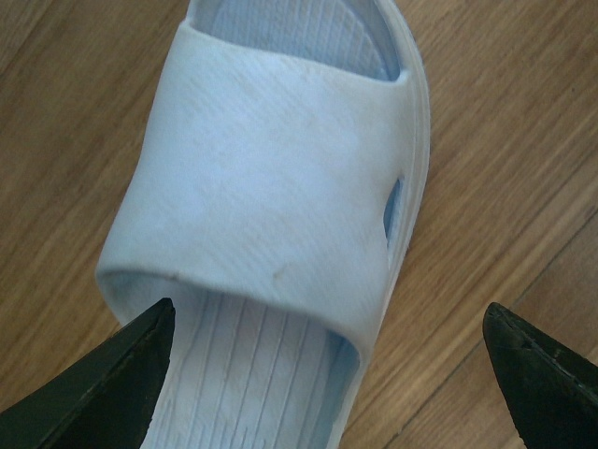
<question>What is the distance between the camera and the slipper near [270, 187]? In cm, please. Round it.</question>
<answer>9 cm</answer>
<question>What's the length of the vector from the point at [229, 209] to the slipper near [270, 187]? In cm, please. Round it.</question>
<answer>1 cm</answer>
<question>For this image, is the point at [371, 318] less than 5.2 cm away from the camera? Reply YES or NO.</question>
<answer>NO</answer>
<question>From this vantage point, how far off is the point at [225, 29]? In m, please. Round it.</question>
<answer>0.12 m</answer>
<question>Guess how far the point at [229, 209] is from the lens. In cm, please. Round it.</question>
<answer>9 cm</answer>
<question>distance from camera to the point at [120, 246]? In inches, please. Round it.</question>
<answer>4 in</answer>
